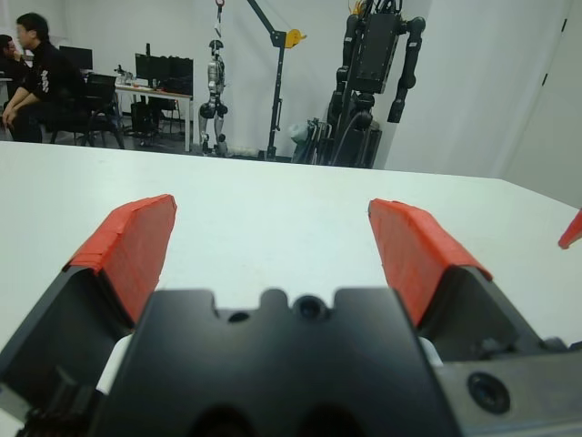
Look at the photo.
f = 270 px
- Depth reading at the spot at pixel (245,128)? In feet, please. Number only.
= 10.1
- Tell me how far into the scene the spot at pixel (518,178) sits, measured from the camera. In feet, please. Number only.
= 6.9
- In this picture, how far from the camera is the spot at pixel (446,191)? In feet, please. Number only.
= 1.9
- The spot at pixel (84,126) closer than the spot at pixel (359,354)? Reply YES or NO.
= NO.
